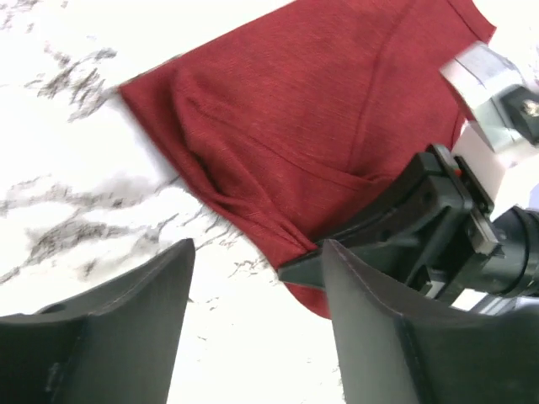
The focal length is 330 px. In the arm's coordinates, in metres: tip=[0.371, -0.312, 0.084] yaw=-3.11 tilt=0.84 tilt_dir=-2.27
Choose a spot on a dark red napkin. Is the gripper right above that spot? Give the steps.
Dark red napkin: at (289, 119)
Where the gripper would land: (198, 213)
Error right in the picture ~ 0.065 m
Error up in the picture ~ 0.054 m
Picture right, in the arm's axes = (cos(yaw), sin(yaw)) = (cos(-3.11), sin(-3.11)) = (-1.000, -0.032)
Picture up, in the arm's axes = (-sin(yaw), cos(yaw)) = (0.032, -1.000)
Move = error right * picture right + error up * picture up = 0.065 * (-1.000, -0.032) + 0.054 * (0.032, -1.000) = (-0.063, -0.056) m
Target = tip + move = (0.371, -0.312) + (-0.063, -0.056) = (0.308, -0.368) m
Distance to move = sqrt((-0.063)**2 + (-0.056)**2) = 0.084 m
Lined up (within 0.02 m)? 0.084 >= 0.02, so no
